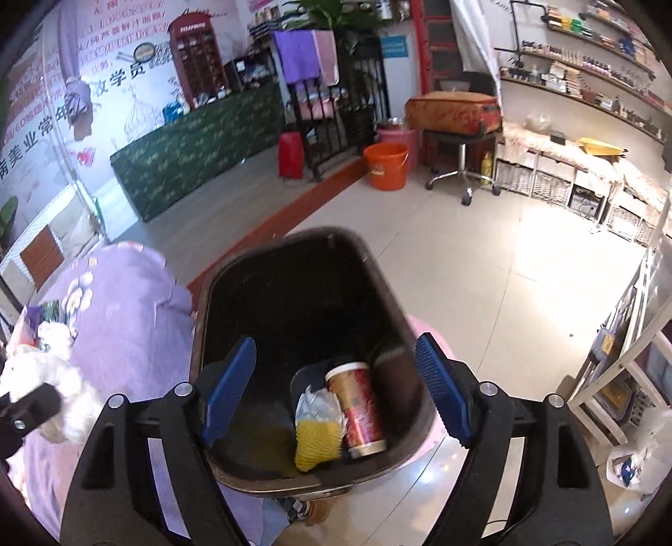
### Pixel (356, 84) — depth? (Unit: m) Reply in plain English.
1.68 m, roughly.

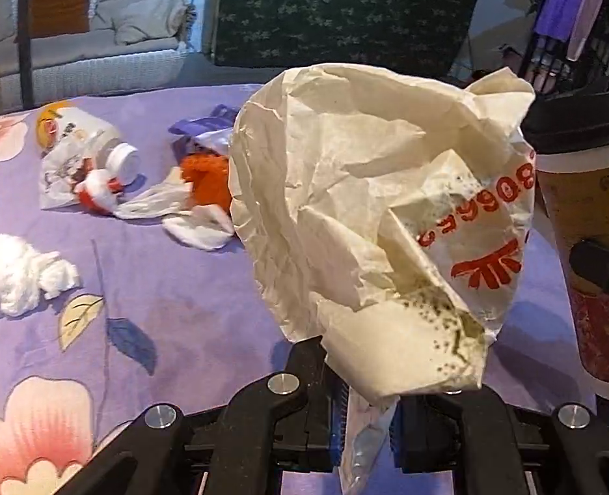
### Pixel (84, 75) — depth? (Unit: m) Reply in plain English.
1.15 m, roughly.

